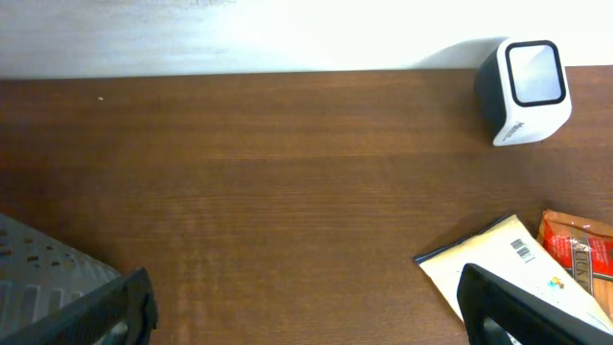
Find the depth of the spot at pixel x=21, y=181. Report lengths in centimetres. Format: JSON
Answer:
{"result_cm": 41.2}
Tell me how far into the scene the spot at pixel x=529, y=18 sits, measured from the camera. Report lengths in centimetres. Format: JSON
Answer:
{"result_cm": 40.8}
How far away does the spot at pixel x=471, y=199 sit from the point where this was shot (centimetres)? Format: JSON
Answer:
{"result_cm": 40.6}
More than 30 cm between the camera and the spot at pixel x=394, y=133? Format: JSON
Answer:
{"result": true}
